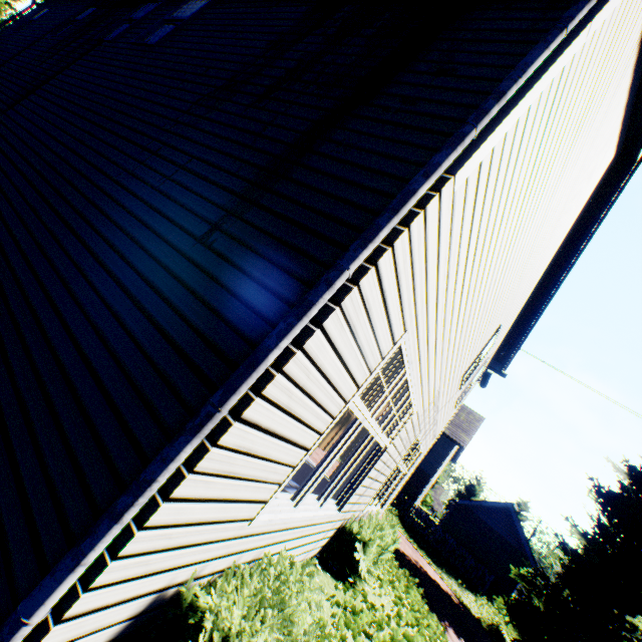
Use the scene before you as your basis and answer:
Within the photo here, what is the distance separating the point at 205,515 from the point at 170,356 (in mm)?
989

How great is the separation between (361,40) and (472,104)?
1825 mm

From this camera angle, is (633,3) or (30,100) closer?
(633,3)

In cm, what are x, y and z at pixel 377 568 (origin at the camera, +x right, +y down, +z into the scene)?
(119, 518, 672)

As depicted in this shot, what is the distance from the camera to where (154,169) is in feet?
10.9

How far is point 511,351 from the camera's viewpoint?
10.6 meters

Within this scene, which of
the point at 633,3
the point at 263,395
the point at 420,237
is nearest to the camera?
the point at 263,395

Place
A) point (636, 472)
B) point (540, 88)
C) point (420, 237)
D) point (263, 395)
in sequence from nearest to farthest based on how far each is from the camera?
point (263, 395)
point (420, 237)
point (540, 88)
point (636, 472)

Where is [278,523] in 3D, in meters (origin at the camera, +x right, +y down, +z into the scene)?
(-0.40, 1.92, 3.04)

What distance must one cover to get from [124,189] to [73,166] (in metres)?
1.37

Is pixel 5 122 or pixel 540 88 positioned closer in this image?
pixel 540 88

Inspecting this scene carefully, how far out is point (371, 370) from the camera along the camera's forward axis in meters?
2.80

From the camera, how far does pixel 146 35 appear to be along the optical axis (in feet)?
19.6

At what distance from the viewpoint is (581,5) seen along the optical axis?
2.36 meters

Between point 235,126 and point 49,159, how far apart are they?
2.98 metres

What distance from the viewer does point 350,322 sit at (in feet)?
6.77

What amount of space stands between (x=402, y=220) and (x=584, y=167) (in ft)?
17.7

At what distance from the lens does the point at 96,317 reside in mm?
2432

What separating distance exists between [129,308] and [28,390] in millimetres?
878

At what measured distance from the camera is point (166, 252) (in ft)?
8.45

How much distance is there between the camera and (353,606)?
4.44m

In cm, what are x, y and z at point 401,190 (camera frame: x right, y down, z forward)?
(54, -88, 216)

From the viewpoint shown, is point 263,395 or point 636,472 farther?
point 636,472
